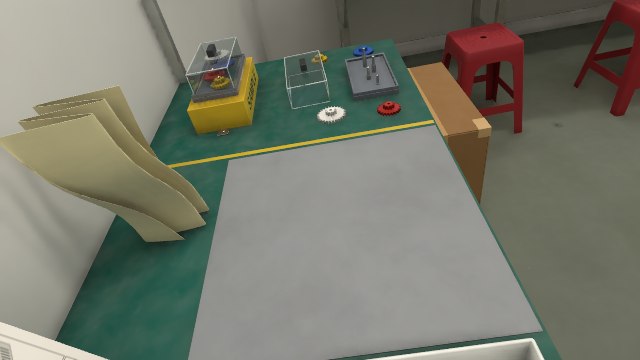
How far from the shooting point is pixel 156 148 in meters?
0.814

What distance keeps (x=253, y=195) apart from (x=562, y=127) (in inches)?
71.24

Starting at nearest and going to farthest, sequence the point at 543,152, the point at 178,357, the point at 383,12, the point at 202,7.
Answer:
the point at 178,357
the point at 202,7
the point at 543,152
the point at 383,12

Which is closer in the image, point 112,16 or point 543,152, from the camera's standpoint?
point 112,16

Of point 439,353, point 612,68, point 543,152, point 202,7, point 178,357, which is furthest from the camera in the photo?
point 612,68

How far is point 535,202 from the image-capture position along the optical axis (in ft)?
5.122

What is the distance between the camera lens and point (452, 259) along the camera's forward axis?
0.487 metres

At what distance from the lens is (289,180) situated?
65.8 cm

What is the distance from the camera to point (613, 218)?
1442 millimetres

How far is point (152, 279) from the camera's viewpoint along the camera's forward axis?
0.547m

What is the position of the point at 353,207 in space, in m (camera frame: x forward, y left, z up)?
(0.585, -0.051, -0.042)

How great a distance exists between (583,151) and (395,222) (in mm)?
1610

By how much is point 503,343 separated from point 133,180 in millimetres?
451

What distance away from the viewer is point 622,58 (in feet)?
7.401

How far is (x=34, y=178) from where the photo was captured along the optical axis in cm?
51.5

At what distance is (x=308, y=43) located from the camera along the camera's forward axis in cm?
267.2

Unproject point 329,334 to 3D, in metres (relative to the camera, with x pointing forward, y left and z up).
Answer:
(0.440, -0.011, -0.176)

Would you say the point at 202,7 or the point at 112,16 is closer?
the point at 112,16

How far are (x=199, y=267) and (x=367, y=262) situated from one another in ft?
0.780

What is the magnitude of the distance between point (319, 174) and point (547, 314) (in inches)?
39.61

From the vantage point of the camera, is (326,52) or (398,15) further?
(398,15)

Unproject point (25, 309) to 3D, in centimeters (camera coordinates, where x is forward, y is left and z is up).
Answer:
(46.9, 35.7, -15.7)

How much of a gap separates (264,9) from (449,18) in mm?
1239
